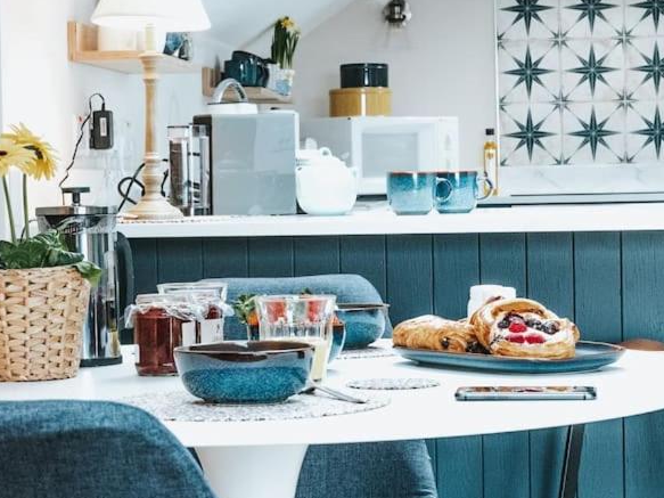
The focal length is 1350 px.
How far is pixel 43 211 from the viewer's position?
1.88 meters

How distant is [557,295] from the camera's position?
2888 mm

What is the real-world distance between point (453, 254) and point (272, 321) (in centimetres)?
132

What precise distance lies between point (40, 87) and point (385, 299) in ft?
3.63

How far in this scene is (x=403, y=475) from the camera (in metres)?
2.20

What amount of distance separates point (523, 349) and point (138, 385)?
0.48m

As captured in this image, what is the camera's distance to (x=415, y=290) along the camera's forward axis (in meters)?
2.93

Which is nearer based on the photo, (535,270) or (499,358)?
(499,358)

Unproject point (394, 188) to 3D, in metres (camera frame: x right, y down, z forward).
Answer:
(0.13, -0.13, 2.92)

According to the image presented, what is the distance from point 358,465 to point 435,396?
26.8 inches

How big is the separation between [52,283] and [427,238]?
4.42 ft

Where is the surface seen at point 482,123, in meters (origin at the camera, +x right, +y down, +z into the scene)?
(0.74, -0.62, 6.72)

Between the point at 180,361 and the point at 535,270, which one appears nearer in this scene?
the point at 180,361

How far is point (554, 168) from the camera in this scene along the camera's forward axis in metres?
6.69

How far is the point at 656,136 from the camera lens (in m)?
6.68

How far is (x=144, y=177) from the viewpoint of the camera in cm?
342

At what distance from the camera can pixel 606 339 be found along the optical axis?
2.88 m

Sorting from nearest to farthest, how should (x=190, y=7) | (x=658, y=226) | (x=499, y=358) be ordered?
(x=499, y=358)
(x=658, y=226)
(x=190, y=7)

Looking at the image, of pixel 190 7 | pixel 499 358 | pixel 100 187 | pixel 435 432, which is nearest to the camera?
pixel 435 432

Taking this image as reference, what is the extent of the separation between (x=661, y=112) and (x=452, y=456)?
13.8 ft

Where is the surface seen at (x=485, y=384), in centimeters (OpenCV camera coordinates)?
(18, 16, 163)

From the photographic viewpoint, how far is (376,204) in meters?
5.21
